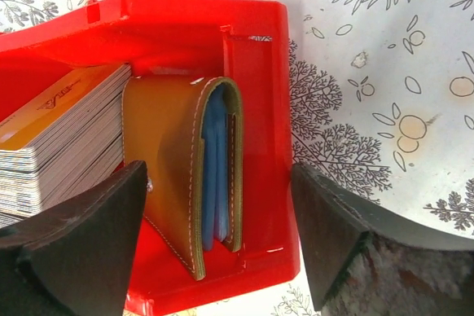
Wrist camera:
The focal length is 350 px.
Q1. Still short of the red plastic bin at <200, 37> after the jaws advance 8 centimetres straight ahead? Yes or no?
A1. No

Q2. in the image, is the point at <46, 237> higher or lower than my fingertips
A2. Lower

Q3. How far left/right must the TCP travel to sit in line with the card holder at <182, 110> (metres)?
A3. 0.014 metres left

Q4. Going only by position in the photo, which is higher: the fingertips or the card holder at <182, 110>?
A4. The card holder at <182, 110>

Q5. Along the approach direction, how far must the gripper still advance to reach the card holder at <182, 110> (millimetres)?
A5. 12 millimetres

